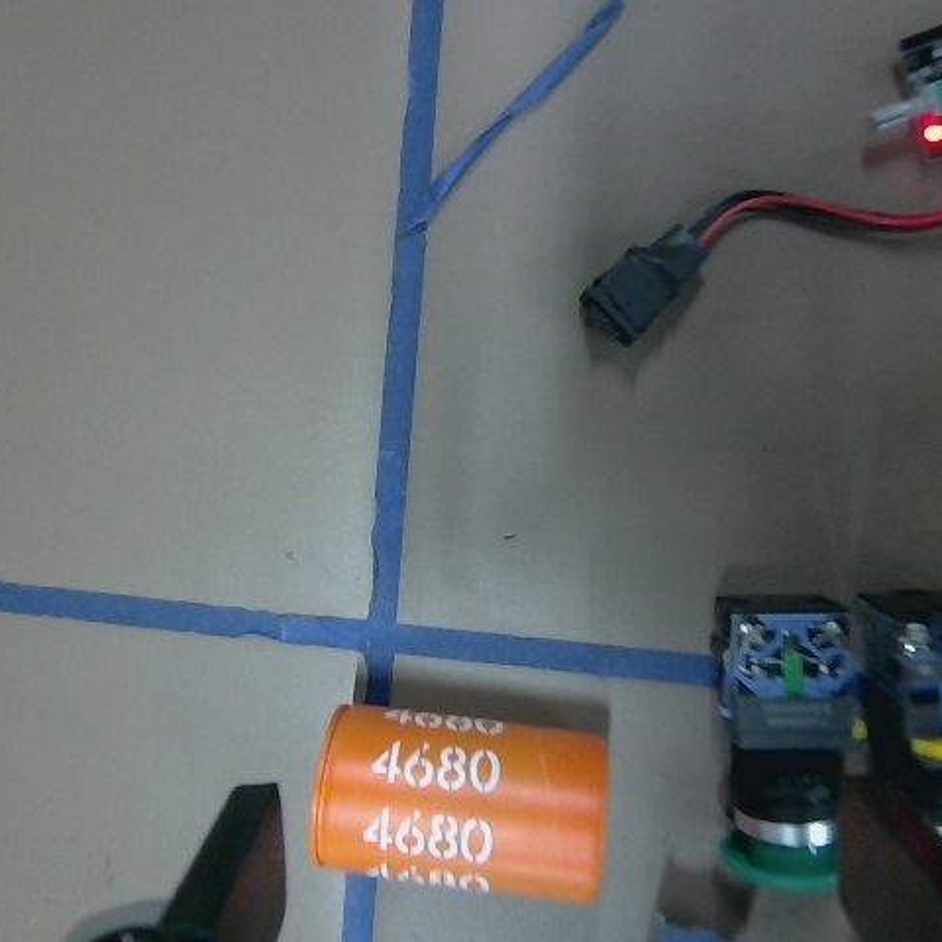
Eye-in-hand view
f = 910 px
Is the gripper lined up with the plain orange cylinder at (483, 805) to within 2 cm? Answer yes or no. no
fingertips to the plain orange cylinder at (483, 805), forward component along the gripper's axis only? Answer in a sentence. In the gripper's forward direction, the gap from the tips to the plain orange cylinder at (483, 805) measures 0.078 m.
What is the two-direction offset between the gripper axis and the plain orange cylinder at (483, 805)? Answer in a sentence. The sideways and vertical offset from the gripper's axis to the plain orange cylinder at (483, 805) is 0.013 m left and 0.040 m down.
